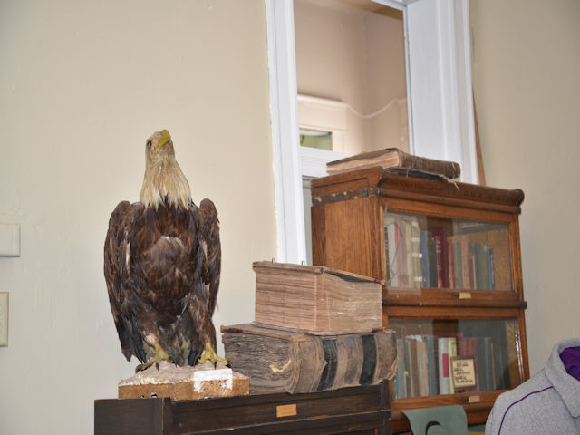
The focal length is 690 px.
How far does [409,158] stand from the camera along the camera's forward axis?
92.4 inches

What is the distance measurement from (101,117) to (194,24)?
0.48 metres

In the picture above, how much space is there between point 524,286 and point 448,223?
0.73 m

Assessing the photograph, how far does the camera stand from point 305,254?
7.92 ft

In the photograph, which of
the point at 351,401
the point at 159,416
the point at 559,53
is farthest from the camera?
the point at 559,53

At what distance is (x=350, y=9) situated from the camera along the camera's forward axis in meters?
3.18

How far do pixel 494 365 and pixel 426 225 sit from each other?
649 mm

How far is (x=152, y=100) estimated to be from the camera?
6.91ft

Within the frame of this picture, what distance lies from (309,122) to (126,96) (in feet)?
3.37

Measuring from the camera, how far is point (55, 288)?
1.83 m

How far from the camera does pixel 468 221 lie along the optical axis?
8.69 feet

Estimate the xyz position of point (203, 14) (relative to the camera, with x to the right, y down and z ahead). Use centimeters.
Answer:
(-29, -67, 227)

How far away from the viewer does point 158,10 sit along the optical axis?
2.16m

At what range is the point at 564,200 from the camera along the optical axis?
9.79 ft

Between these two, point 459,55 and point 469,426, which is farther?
point 459,55

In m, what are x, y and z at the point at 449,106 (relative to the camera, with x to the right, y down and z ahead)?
(0.73, -0.51, 3.13)

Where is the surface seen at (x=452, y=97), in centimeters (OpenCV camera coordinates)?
(74, -55, 314)

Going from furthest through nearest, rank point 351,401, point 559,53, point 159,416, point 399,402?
point 559,53
point 399,402
point 351,401
point 159,416

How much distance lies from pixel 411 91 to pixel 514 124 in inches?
19.4

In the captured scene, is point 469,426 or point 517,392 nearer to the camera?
point 517,392

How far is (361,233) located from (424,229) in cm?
33

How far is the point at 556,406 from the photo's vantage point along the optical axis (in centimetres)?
194

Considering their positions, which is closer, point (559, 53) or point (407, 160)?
point (407, 160)
